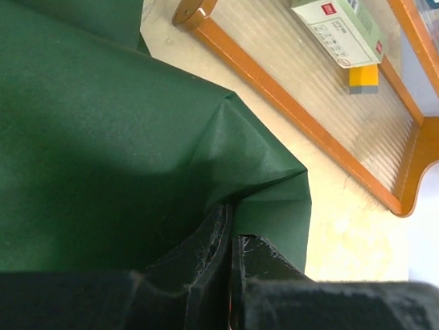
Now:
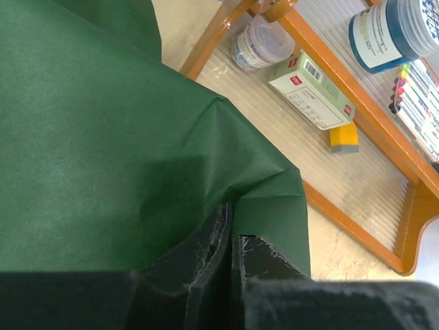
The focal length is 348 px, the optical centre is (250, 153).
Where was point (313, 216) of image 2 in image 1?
[325, 164]
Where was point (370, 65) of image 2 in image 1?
out of view
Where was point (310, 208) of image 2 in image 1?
[323, 154]
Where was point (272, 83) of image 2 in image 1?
[295, 9]
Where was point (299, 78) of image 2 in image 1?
[333, 6]
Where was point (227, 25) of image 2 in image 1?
out of view
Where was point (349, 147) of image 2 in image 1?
[368, 88]
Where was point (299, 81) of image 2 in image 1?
[332, 10]
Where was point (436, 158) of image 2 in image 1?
out of view
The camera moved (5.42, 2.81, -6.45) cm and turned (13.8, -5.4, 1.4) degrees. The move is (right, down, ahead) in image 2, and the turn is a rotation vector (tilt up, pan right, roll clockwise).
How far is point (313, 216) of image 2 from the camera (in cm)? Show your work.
Match in image 1: (325, 164)
Lens distortion: small
With the camera's turn undone = (325, 164) rotated by (-13.8, 5.4, -1.4) degrees = (365, 249)
Disparity in x = 365 - 313 = 52 px
Pixels from centre = 365 - 250 = 115 px
Depth = (focal length * move right - pixels from centre * move ahead) / disparity = (348 * 5.42 - 115 * (-6.45)) / 52 = (1886.16 - (-741.75)) / 52 = 2627.91 / 52 = 50.5 cm
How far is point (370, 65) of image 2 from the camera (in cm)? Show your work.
Match in image 1: out of view, so can't triangulate
Depth: about 34.6 cm
